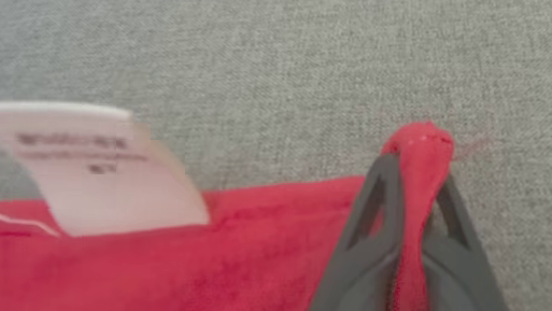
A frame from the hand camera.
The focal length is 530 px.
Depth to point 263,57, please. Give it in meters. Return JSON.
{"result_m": 0.148}
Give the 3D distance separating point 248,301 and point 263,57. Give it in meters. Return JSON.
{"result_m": 0.070}
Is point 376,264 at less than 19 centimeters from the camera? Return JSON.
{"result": true}
